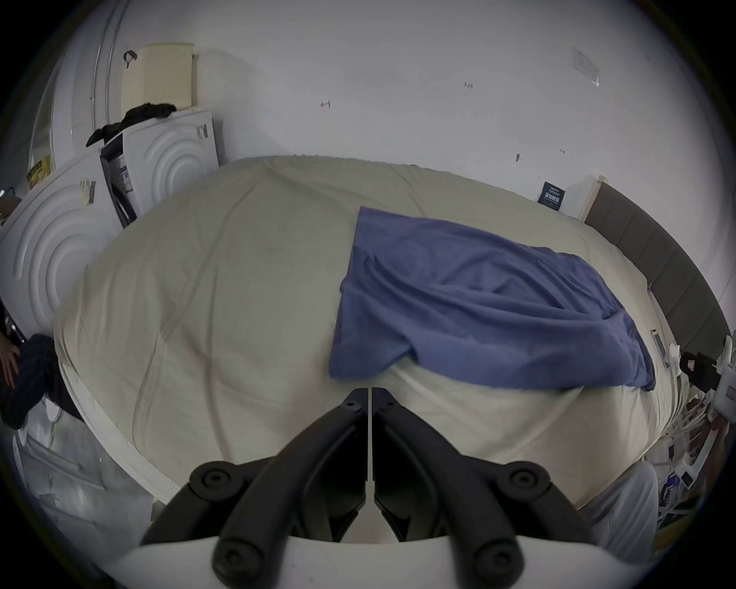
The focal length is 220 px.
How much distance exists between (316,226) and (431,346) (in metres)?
0.276

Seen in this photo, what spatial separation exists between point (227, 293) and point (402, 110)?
104.6 cm

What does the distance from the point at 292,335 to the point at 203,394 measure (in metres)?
0.114

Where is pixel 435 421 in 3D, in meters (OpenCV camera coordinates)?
(0.061, 0.113, 0.169)

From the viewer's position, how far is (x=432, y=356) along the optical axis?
0.212 m

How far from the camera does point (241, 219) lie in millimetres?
375

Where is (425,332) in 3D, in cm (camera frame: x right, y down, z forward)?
(6.2, 4.0, 22.8)

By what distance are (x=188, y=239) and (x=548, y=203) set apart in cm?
158.8

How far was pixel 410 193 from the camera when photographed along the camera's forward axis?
0.539 meters

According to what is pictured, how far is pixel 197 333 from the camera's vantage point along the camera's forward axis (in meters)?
0.201

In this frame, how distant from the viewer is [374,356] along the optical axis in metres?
0.207

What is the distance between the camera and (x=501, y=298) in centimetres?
27.0

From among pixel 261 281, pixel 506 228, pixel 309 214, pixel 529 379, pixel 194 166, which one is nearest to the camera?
pixel 529 379

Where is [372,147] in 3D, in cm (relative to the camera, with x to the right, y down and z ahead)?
(2.0, -71.7, 90.1)

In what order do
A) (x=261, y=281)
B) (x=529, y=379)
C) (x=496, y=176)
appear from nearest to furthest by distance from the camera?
1. (x=529, y=379)
2. (x=261, y=281)
3. (x=496, y=176)

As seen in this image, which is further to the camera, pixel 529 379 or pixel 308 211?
pixel 308 211

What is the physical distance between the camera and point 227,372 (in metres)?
0.178

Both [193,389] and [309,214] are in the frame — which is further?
[309,214]

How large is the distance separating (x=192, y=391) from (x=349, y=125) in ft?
3.712

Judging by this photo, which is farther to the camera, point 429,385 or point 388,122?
point 388,122

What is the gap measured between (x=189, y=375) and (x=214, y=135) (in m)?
1.422

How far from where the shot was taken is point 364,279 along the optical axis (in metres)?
0.281

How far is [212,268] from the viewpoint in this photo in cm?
27.6
